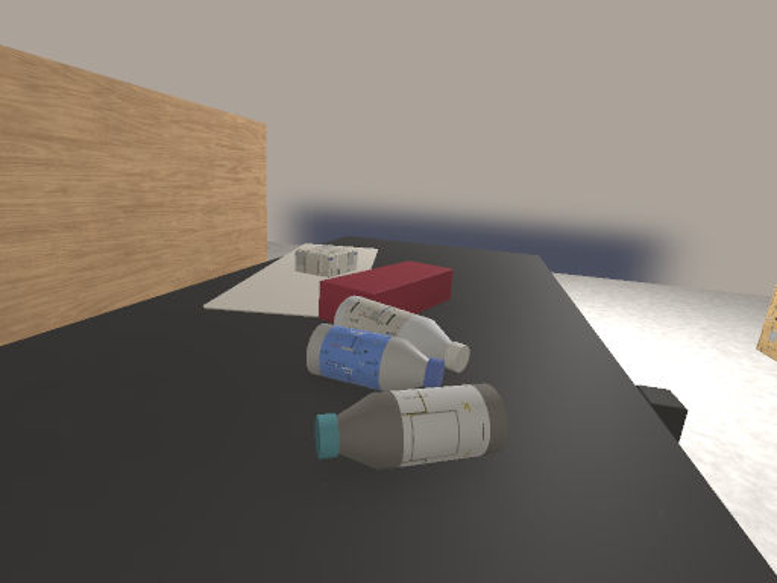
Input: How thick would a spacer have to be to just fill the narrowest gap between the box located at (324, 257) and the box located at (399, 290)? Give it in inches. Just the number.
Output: 6
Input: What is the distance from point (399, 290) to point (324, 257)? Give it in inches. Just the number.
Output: 12
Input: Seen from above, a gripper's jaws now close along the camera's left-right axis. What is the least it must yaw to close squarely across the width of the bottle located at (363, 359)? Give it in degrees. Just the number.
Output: 71
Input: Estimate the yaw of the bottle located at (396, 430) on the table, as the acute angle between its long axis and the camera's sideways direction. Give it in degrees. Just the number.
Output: 17
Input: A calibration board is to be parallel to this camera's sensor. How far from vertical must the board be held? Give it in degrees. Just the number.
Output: 15
